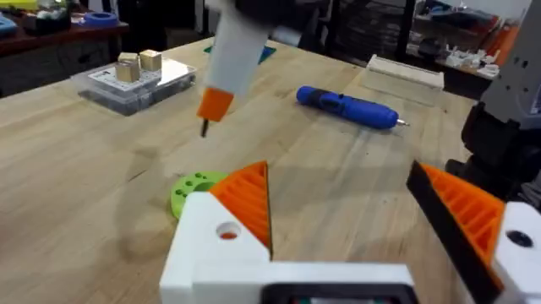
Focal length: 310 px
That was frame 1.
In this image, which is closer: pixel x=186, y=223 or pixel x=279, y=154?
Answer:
Pixel x=186, y=223.
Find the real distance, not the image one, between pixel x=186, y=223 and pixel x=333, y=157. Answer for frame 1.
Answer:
41.2 centimetres.
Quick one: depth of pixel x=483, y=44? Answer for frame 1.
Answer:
193.1 centimetres.
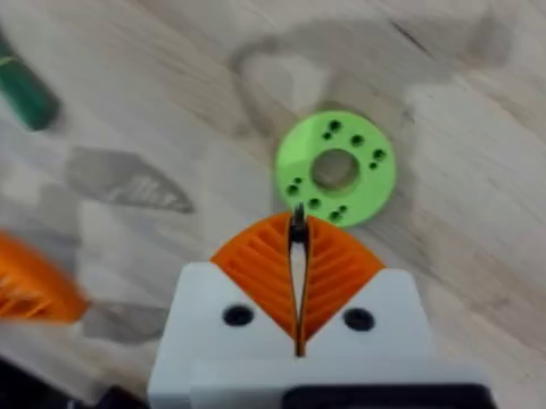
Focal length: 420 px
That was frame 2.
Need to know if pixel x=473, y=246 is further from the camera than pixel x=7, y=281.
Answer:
Yes.
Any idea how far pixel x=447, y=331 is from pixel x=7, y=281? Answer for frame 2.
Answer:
33.4 centimetres.
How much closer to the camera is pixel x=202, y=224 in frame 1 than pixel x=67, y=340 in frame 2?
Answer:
28.9 centimetres.
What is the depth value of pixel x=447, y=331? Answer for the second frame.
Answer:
36.5 centimetres.
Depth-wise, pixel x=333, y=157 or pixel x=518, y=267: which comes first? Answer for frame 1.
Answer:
Pixel x=518, y=267.
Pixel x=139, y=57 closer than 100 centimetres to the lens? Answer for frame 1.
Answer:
Yes.
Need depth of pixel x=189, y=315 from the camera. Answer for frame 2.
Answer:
11.6 centimetres.
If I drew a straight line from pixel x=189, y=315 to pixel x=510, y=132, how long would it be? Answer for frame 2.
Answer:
28.4 centimetres.
